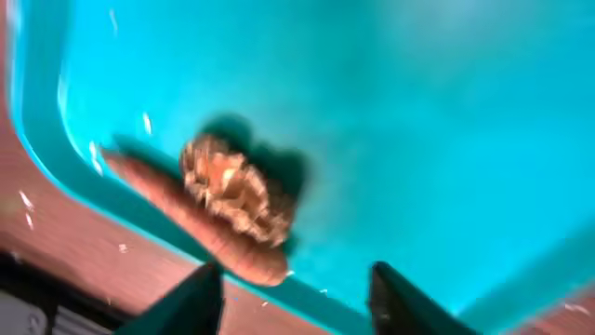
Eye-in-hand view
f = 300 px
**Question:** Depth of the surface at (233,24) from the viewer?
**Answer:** 13.3 centimetres

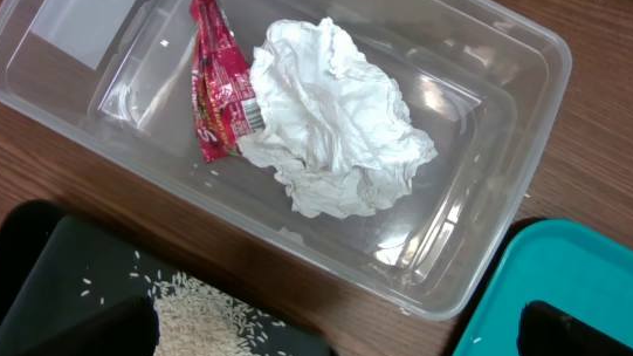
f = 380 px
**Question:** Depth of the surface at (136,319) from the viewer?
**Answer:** 8.9 centimetres

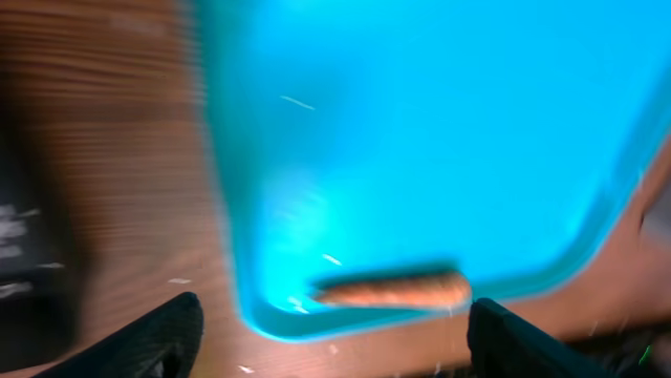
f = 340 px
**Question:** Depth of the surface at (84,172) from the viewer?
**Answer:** 16.7 centimetres

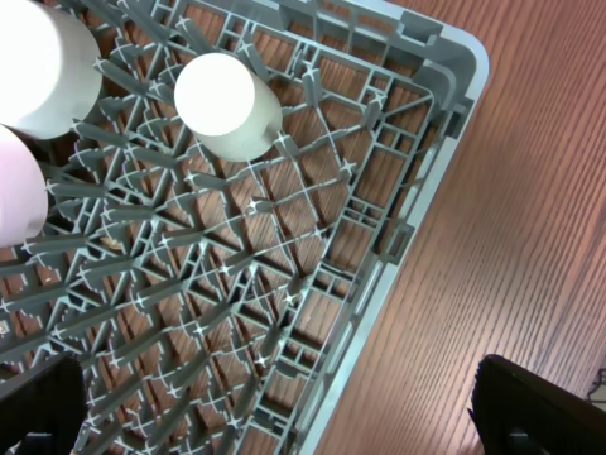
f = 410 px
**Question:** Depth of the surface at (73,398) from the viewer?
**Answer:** 8.9 centimetres

